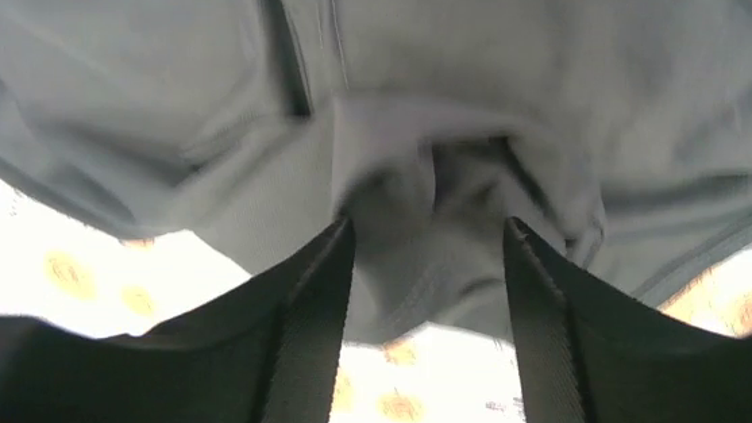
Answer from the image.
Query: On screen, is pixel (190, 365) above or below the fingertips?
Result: Below.
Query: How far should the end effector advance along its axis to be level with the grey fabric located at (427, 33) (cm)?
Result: 7.3
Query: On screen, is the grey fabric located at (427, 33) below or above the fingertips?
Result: Above.
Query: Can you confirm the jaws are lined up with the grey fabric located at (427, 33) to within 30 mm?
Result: Yep.
